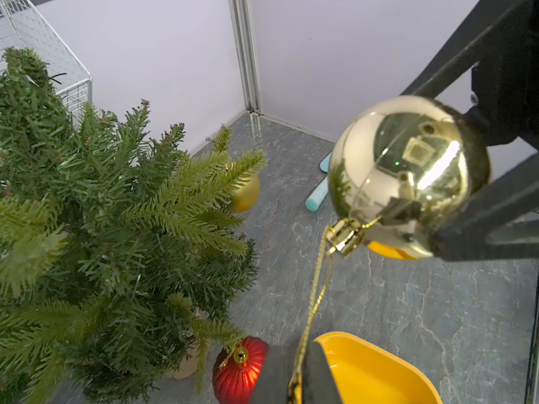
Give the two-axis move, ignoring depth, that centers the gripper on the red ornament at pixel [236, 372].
left: 0.041 m / down: 0.162 m

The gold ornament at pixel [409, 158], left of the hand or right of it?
right

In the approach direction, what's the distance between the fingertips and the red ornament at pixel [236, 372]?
0.106 m

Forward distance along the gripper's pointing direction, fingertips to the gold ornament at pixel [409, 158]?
0.035 m

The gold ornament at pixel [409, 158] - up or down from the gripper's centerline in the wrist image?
up

